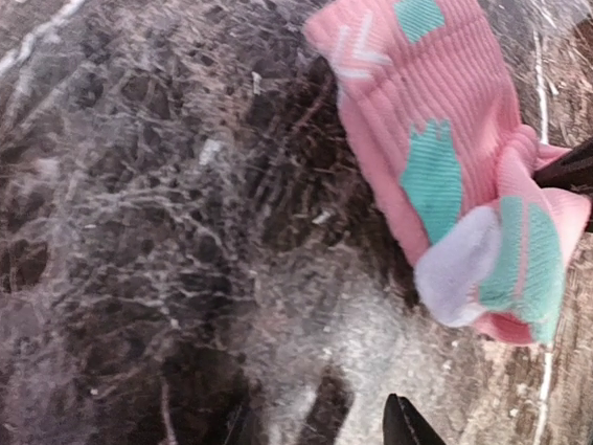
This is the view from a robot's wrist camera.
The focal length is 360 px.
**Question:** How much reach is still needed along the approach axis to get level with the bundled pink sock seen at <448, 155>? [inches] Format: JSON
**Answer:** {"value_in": 1.7}

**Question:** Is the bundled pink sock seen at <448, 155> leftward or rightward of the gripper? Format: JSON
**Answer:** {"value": "right"}

